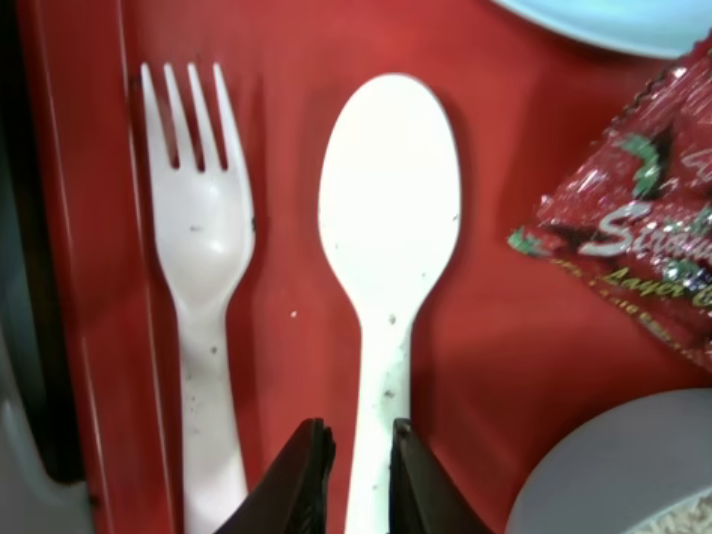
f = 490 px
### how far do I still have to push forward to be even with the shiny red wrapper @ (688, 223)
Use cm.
Still 3.3 cm.

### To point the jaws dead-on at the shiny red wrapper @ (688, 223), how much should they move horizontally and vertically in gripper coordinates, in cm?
The sideways and vertical offset from the gripper's axis to the shiny red wrapper @ (688, 223) is 7.5 cm to the right and 3.4 cm up.

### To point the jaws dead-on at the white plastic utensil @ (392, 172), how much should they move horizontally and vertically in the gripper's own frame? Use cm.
You'd move 0.8 cm to the right and 4.3 cm up.

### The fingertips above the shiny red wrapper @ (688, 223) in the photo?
No.

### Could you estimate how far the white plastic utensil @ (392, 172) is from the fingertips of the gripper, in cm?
About 6.0 cm.

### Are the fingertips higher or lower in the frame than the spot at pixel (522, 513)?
In the frame, the fingertips appear higher than the spot at pixel (522, 513).

